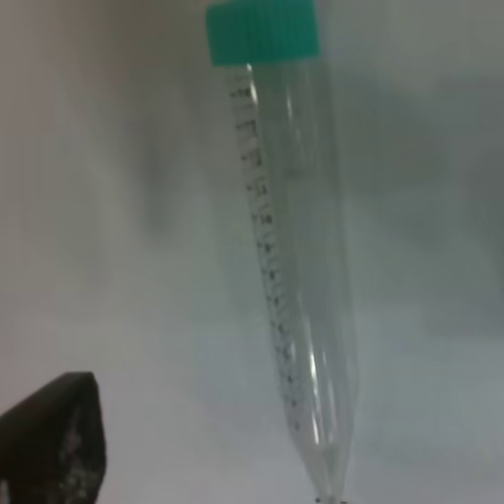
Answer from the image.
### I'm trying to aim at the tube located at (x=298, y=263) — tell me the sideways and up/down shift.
Left by 0.008 m / up by 0.013 m

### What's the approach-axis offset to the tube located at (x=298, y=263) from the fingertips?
About 0.041 m

